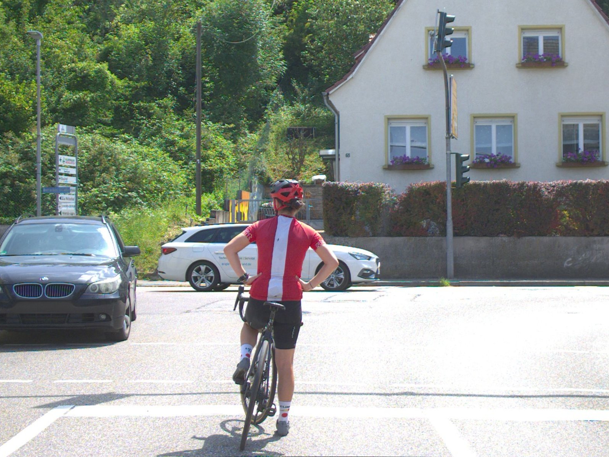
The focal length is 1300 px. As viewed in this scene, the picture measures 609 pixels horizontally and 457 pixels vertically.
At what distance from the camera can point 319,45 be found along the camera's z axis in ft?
228

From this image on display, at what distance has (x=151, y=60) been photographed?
57324 mm

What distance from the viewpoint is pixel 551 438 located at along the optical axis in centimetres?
894

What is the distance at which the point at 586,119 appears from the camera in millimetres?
38677

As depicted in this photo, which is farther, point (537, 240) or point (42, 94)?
point (42, 94)

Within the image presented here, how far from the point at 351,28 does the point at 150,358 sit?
51.4 meters

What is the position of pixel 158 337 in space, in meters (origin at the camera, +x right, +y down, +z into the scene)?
(-1.74, 1.30, 15.58)

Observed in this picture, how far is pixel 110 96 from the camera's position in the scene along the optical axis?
48.5 meters

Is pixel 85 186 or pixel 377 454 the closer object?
pixel 377 454

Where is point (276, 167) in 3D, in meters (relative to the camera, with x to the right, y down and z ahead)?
(-1.18, -2.51, 54.46)

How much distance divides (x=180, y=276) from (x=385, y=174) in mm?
13322

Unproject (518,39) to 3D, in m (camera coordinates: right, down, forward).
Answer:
(6.35, -5.56, 38.64)

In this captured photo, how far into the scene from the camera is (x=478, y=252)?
1317 inches

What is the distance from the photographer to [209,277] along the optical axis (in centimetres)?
2681

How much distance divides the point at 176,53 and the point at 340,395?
49.6m

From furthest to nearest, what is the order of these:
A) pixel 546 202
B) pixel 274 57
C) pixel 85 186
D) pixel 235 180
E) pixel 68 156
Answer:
pixel 274 57 → pixel 235 180 → pixel 68 156 → pixel 85 186 → pixel 546 202

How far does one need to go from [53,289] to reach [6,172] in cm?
2299

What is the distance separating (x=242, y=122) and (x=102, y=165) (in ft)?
64.6

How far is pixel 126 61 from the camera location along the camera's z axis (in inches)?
2206

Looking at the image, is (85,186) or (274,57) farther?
(274,57)

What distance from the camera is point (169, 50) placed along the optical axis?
58252 mm

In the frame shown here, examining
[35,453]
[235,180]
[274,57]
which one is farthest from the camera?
[274,57]

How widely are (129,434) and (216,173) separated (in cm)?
4257
